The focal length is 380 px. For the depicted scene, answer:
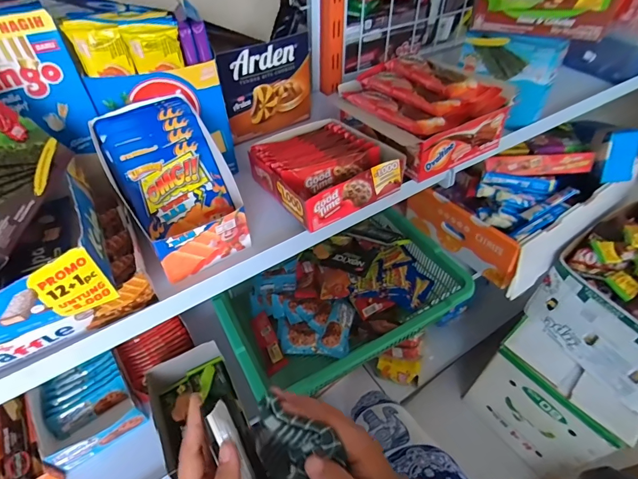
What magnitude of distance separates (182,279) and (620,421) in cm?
99.2

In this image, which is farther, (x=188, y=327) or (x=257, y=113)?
(x=188, y=327)

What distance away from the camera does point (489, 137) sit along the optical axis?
496 millimetres

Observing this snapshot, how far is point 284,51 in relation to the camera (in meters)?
0.512

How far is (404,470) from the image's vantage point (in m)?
0.581

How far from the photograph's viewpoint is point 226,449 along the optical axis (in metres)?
0.297

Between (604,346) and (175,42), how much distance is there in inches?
37.61

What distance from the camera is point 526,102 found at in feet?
1.821

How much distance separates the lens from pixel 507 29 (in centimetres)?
50.8

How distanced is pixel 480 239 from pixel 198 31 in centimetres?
67.5

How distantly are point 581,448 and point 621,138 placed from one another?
0.701 m

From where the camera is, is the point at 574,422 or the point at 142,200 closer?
the point at 142,200

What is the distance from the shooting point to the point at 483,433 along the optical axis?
114.7 cm

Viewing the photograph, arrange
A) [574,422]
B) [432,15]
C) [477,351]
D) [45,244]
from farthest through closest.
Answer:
[477,351] → [574,422] → [432,15] → [45,244]

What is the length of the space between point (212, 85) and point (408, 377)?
935 millimetres

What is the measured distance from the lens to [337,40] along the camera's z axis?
62.8 cm

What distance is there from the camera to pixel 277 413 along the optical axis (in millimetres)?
312

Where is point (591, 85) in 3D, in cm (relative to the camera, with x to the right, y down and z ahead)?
(51.0, -28.8, 71.5)

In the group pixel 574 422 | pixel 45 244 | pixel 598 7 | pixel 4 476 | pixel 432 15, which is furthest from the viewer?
pixel 574 422

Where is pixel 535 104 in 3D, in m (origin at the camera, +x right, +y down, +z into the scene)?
(0.312, -0.194, 0.550)

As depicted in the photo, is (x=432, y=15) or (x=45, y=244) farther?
(x=432, y=15)

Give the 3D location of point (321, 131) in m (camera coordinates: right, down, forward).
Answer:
(0.003, -0.145, 0.515)

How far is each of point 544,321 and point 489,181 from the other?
1.260 feet
